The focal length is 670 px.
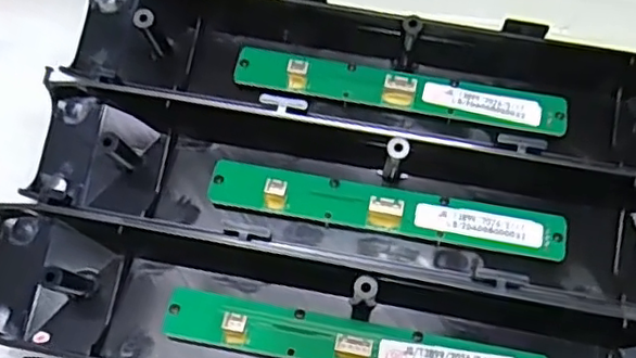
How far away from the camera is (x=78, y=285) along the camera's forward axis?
253 millimetres

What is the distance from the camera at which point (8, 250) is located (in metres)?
0.253

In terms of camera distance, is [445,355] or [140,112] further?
[140,112]

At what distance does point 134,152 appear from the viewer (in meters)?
0.277

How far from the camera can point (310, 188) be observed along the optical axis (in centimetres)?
26.6

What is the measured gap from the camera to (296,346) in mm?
237

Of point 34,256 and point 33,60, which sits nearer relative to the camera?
point 34,256

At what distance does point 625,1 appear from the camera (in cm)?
32.1

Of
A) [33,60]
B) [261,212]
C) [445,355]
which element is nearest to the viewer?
[445,355]

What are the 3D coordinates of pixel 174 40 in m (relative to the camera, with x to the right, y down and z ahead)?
(-0.062, -0.059, 0.300)

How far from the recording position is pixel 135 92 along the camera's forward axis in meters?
0.277

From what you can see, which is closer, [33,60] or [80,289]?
[80,289]

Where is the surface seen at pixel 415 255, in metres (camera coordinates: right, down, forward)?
(0.038, 0.030, 0.258)

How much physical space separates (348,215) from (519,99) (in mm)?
89

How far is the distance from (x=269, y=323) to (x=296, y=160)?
74mm

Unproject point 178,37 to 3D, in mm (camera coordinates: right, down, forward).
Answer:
(-60, -61, 301)

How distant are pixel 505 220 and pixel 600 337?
0.181 ft

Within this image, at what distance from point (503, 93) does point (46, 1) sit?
0.675 ft

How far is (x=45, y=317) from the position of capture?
247mm

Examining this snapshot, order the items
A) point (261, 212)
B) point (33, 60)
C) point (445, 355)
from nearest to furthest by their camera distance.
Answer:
point (445, 355)
point (261, 212)
point (33, 60)

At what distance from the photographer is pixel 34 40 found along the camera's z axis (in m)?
0.306

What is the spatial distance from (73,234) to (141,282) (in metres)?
0.032

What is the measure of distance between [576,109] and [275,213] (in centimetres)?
13.4
